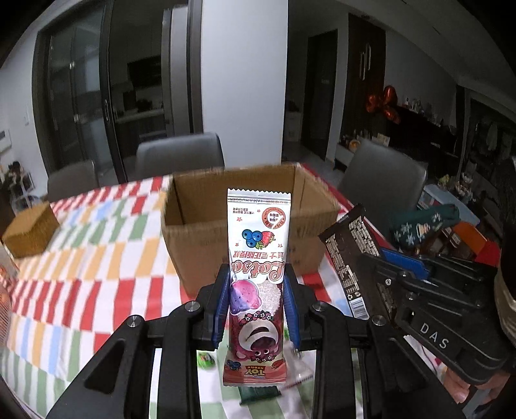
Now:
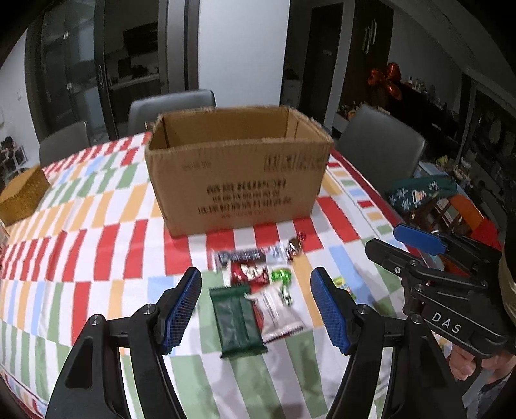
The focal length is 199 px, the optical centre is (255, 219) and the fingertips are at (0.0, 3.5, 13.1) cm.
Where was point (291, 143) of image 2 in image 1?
[300, 216]
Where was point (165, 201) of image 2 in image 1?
[182, 269]
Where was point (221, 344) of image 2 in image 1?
[240, 393]
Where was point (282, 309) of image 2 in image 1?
[294, 362]
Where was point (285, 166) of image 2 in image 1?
[295, 236]
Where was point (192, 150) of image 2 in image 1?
[208, 229]
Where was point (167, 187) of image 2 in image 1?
[184, 258]
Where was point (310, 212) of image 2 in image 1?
[318, 267]
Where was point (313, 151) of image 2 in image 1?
[321, 220]
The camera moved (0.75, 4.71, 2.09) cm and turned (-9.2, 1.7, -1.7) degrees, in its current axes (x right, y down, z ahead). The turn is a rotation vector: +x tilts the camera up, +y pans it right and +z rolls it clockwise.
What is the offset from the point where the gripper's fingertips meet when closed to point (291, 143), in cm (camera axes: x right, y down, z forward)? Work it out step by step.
In image 1: (300, 216)
Lens distortion: too large to triangulate
Depth ≈ 21.3 cm
Right of the camera ≈ 4.1 cm
Down from the camera ≈ -8.7 cm
From the fingertips = (right, down, depth) - fingertips = (4.1, -8.7, 21.3) - (0.0, 3.5, 13.1) = (4.1, -12.2, 8.2) cm
Between the fingers? no
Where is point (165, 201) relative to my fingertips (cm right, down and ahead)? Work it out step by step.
In image 1: (182, 269)
Lens distortion: too large to triangulate
Depth ≈ 23.3 cm
Right of the camera ≈ -11.4 cm
Down from the camera ≈ -2.2 cm
From the fingertips = (right, down, depth) - fingertips = (-11.4, -2.2, 23.3) - (0.0, 3.5, 13.1) = (-11.4, -5.7, 10.2) cm
Between the fingers? no
